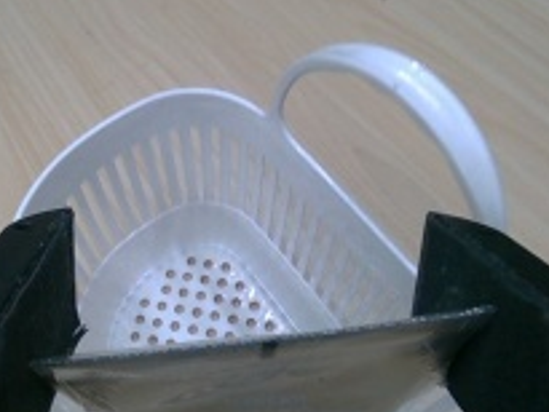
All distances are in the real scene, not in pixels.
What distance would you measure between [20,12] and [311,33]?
0.19 meters

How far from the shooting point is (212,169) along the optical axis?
9.60 inches

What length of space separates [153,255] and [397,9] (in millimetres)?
228

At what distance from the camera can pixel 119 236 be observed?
0.25 metres

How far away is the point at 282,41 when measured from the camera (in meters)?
0.36

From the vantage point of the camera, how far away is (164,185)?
0.24m

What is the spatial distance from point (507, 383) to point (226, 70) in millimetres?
296

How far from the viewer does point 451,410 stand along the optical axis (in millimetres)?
191

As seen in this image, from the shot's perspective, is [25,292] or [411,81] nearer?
[25,292]

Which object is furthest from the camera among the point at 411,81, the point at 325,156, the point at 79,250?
the point at 325,156

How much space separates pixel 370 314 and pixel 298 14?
0.23 metres

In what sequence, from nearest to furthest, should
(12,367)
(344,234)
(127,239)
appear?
(12,367)
(344,234)
(127,239)

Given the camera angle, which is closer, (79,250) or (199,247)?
(79,250)

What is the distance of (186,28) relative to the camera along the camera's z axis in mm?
367

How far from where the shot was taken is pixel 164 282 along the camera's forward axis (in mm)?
274

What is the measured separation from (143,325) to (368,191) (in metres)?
0.13

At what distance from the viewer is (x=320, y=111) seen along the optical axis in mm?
337

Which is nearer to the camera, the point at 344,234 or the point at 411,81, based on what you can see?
the point at 411,81

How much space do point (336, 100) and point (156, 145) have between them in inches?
5.84

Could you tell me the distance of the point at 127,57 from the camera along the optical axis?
35.2cm

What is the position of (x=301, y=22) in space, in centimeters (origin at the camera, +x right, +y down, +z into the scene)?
(1.5, -11.6, 37.3)

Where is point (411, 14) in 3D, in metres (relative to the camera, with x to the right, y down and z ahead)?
(0.084, -0.120, 0.381)

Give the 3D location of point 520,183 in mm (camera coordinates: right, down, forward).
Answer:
(124, -12, 319)
